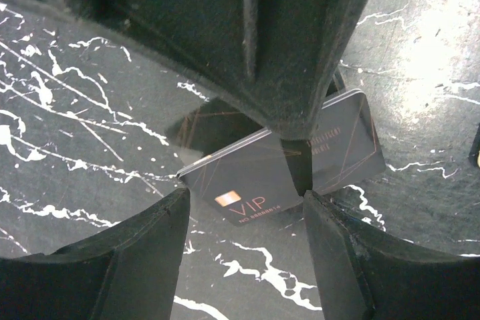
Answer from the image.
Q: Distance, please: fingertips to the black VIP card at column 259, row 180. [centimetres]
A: 1.2
